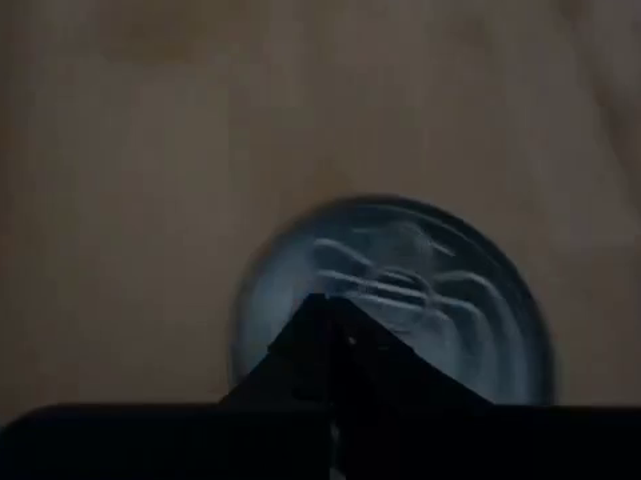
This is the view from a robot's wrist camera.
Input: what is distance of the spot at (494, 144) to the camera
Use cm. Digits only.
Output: 19
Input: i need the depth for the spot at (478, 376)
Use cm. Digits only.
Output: 14
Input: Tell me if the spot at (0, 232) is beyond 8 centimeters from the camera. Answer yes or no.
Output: yes
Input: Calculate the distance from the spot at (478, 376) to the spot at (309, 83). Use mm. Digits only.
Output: 133
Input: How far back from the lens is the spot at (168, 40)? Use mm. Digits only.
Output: 185
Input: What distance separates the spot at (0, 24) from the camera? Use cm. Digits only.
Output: 17
